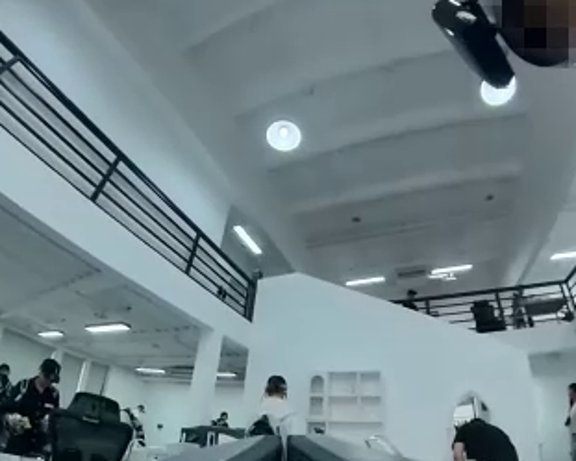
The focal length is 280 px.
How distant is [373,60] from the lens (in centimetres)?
405.9

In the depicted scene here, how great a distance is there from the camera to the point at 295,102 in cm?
463.8

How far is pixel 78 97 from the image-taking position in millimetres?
2545

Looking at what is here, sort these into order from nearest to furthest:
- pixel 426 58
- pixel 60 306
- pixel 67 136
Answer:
pixel 67 136 → pixel 60 306 → pixel 426 58

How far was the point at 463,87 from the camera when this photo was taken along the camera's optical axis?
13.484 ft

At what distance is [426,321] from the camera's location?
10.964ft

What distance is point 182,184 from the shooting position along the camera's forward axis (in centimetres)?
385.2

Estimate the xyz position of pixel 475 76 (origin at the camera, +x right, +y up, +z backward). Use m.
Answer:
(2.927, 2.575, -3.933)

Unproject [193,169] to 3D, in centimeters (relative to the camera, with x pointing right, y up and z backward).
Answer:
(-141.1, 95.9, -417.8)

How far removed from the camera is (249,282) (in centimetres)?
472.1

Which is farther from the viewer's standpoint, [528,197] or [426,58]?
[528,197]

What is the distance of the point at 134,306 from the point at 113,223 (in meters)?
1.529

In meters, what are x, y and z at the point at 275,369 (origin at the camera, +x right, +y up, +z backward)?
(-0.172, -1.900, -3.504)

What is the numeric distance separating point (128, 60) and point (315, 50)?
2566mm

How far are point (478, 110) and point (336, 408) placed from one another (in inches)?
206.32

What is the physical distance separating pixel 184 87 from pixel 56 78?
1.896 m

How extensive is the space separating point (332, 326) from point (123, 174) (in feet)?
10.591

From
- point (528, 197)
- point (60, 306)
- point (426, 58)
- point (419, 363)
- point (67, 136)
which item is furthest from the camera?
point (528, 197)

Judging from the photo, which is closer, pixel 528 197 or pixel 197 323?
pixel 197 323

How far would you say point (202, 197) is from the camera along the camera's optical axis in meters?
4.235

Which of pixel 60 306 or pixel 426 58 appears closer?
pixel 60 306

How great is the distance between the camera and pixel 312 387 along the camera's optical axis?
10.297 ft

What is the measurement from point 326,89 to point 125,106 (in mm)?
2967
